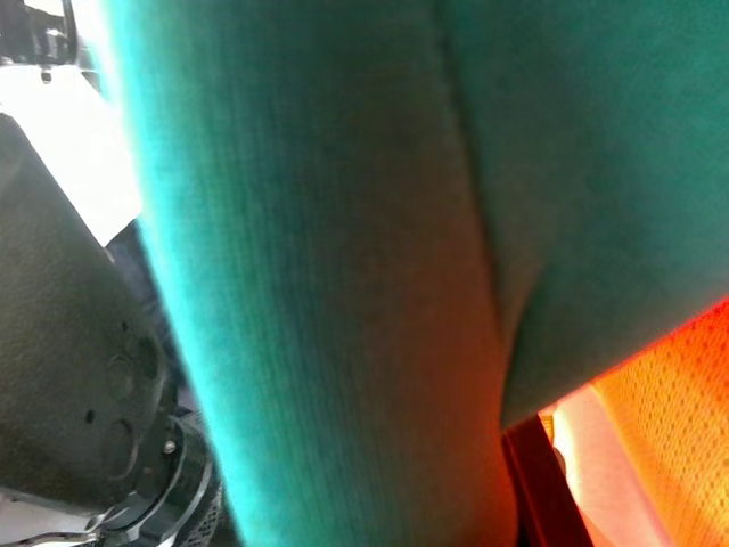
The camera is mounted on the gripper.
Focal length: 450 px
**Question:** Estimate the distance from the camera to the point at (238, 26). Report lengths in millimeters.
**Answer:** 52

**Question:** Camera-to-point at (236, 353) range (millimeters)?
**Answer:** 62

**Question:** Would you say the point at (268, 332) lies more than 110 mm from where the camera is?
**Answer:** no

**Question:** Check: the point at (285, 403) nearer than 50 mm to camera?
**Answer:** no

**Question:** From where this photo was taken, how far away is the point at (381, 300) (millimeters)?
**Answer:** 63

**Question:** Please report the distance between the lens and the point at (296, 394). Report lengths in millimeters.
**Answer:** 63

**Question:** camera to the point at (414, 43) distance pls
Report lengths in millimeters.
**Answer:** 59

